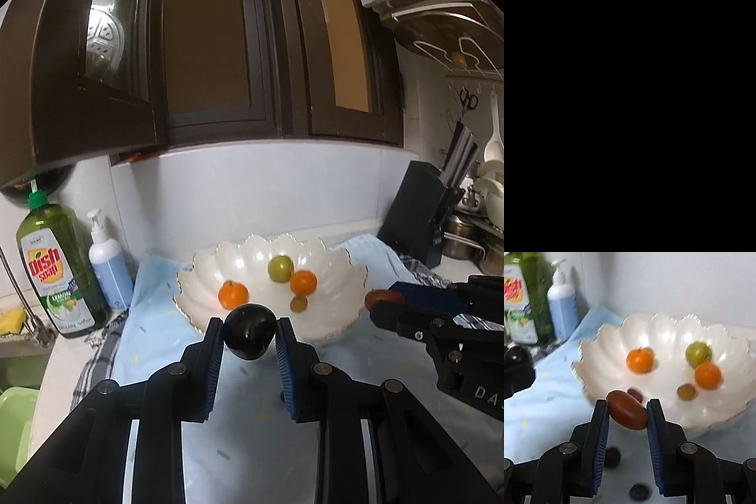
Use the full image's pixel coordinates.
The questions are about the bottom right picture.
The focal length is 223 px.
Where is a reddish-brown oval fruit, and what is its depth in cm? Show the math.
Pixel: (627, 409)
Edges: (618, 423), (635, 398)
Size in pixels = √((635 − 618)² + (423 − 398)²) = 30 px
Actual size ≈ 1.7 cm
Distance from the camera = focal length × actual size ÷ size in pixels = 223 × 1.7 ÷ 30 = 12.6 cm
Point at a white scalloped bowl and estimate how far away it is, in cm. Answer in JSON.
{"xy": [743, 357], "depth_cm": 33.3}
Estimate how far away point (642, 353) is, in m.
0.379
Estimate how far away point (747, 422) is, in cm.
28.0
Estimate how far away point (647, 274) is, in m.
0.434
